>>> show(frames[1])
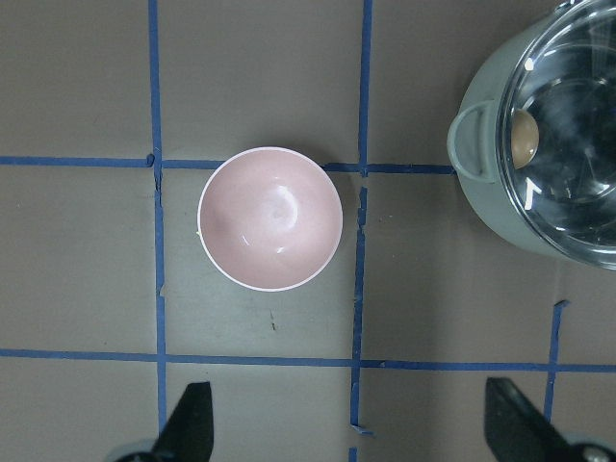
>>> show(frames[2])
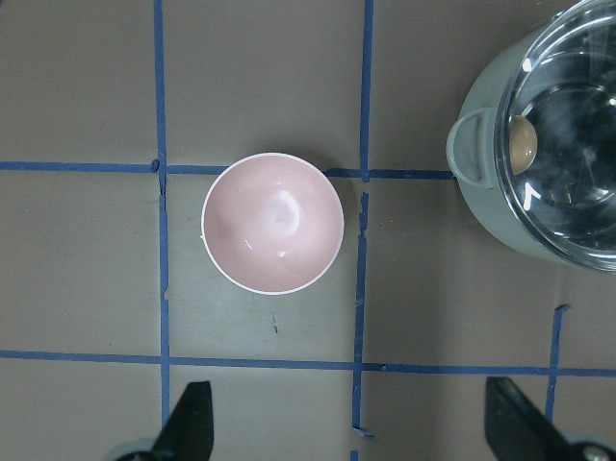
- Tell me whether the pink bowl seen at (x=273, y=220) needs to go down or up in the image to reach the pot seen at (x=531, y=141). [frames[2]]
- up
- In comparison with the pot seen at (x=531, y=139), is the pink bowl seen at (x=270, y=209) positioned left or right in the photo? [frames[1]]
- left
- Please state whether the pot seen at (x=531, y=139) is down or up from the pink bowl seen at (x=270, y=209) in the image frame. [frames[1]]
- up
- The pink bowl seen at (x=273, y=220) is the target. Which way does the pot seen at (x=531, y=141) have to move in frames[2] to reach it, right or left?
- left
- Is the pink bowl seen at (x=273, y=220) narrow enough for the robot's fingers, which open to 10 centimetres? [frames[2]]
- no
